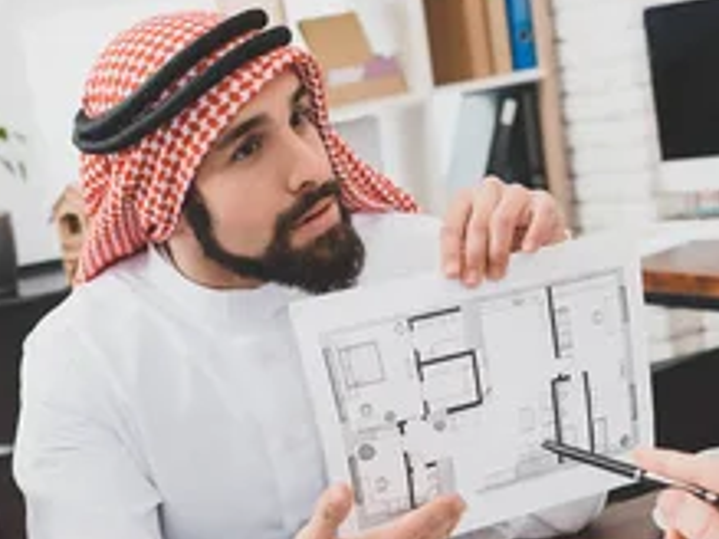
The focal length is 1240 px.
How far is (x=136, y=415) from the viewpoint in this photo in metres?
1.62

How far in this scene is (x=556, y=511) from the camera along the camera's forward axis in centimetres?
143

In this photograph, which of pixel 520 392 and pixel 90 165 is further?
pixel 90 165

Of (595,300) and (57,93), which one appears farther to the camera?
(57,93)

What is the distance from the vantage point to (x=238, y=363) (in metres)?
1.69

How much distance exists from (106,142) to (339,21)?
2003mm

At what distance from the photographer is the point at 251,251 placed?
168cm

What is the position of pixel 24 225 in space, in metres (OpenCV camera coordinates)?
(-0.95, -0.13, 3.46)

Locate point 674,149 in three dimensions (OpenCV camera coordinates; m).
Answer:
(0.80, -0.30, 3.33)

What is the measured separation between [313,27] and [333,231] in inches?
75.1

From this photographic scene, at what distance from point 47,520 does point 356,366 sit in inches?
17.6

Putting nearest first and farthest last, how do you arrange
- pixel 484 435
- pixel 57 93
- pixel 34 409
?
pixel 484 435 → pixel 34 409 → pixel 57 93

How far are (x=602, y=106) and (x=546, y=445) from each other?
2605mm

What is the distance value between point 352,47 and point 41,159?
3.04 ft

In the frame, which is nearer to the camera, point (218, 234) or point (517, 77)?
point (218, 234)

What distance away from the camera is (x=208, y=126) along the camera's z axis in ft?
5.29

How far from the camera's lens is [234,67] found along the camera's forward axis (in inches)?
63.4

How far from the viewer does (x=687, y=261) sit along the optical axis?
9.61 feet

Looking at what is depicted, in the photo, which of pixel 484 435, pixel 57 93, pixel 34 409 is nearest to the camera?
pixel 484 435

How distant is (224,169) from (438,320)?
0.48 metres

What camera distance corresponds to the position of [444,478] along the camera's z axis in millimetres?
1301

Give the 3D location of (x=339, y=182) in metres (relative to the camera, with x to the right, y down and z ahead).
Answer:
(-0.03, -0.13, 1.84)

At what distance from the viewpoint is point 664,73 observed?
330 centimetres
